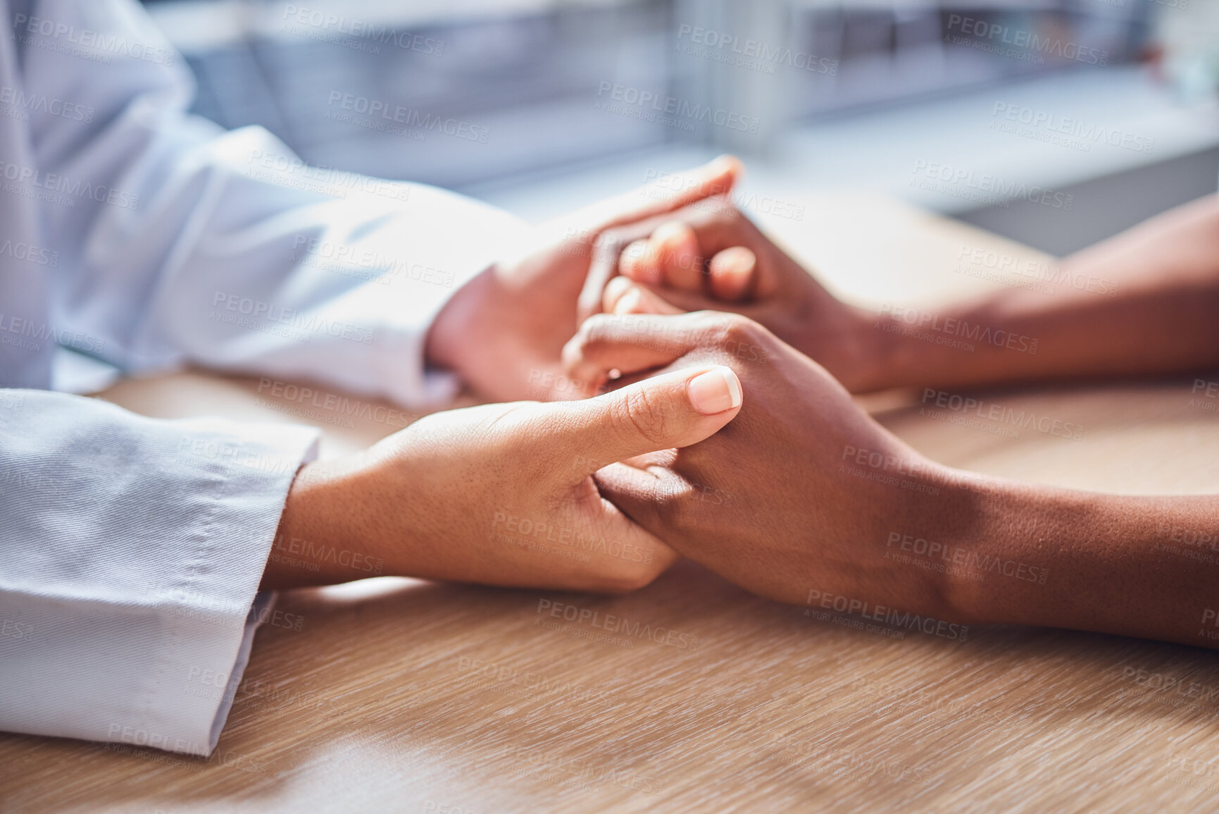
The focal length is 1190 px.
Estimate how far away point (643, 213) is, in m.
0.692
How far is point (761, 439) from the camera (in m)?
0.521
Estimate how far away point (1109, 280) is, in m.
0.719
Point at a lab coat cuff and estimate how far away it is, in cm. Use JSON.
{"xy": [227, 590], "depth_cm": 48.7}
